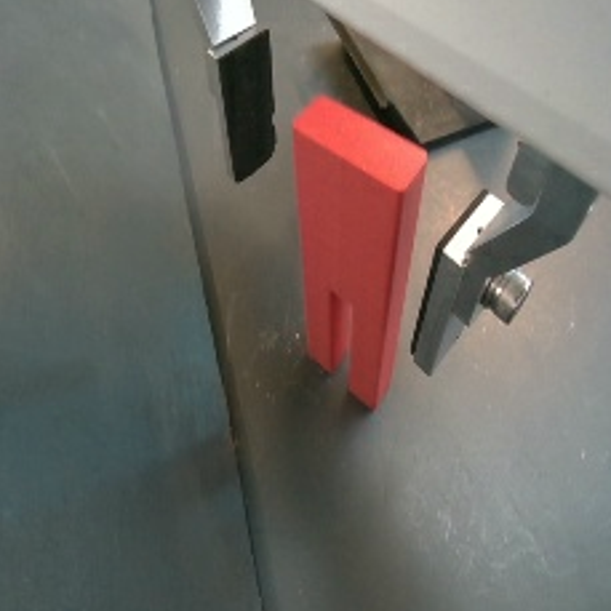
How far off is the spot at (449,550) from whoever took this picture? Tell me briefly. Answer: Looks like 16.3 cm.
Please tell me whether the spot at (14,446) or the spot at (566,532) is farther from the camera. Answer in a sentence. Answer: The spot at (566,532) is more distant.
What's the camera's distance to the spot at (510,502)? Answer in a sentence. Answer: The spot at (510,502) sits about 16.9 cm away.
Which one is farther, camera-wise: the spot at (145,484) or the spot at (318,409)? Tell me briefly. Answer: the spot at (318,409)
